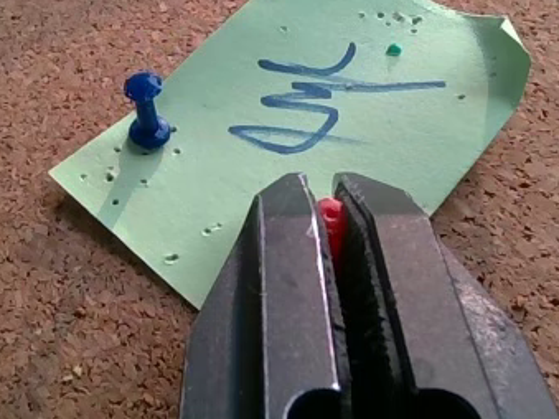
the depth at the spot at (305,291)? Answer in inches. Format: JSON Answer: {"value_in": 2.7}
Compare the depth of the spot at (431,81) and the spot at (43,324). Which is farther? Format: JSON Answer: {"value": "spot at (431,81)"}
Tell me whether the spot at (419,355) is closer to the camera than the spot at (106,289). Format: JSON Answer: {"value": true}
What is the depth value of the spot at (126,315)? Answer in inches. Format: JSON Answer: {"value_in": 3.9}
What's the 3D distance the spot at (126,315) to the spot at (431,81)? Answer in inches. Format: JSON Answer: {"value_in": 2.7}
